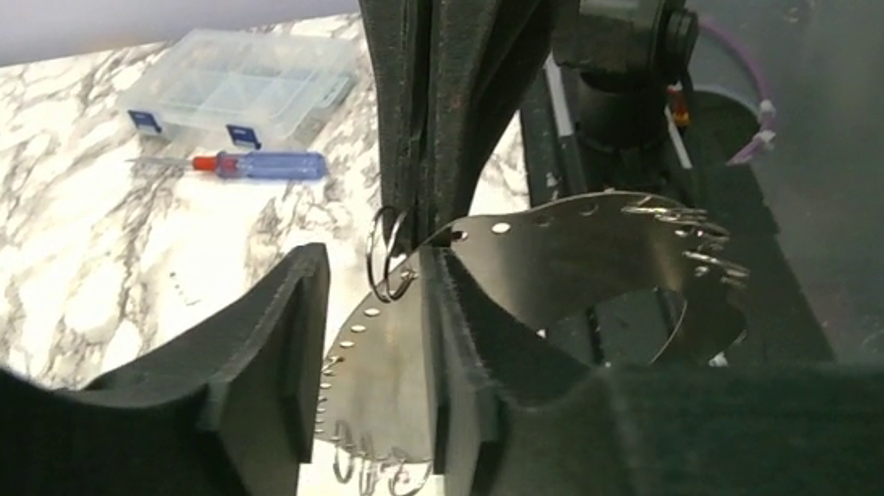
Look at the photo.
Question: Scanning the photo bottom row first and moving up, which gets encountered earlier, the blue-and-red pen-like stick seen at (260,165) or the grey round disc seen at (558,272)?
Answer: the grey round disc

Question: If the photo were flipped upside down, which of the grey round disc seen at (558,272) or the blue-and-red pen-like stick seen at (260,165) would end up nearer the top edge?
Answer: the grey round disc

Question: Raising the minimum range of a depth filter until one of the blue-and-red pen-like stick seen at (260,165) or the grey round disc seen at (558,272) is dropped, which goes first?
Answer: the grey round disc

Question: Would it be a mistake to describe the grey round disc seen at (558,272) as being to the left of the blue-and-red pen-like stick seen at (260,165) in this photo?
Answer: yes

Question: If I exchange the positions of the blue-and-red pen-like stick seen at (260,165) and the grey round disc seen at (558,272), which way does the blue-and-red pen-like stick seen at (260,165) travel in this photo, left or right?
Answer: right

Question: In a depth map coloured red for near and blue for far, would the grey round disc seen at (558,272) be bluer than the blue-and-red pen-like stick seen at (260,165)?
Answer: no

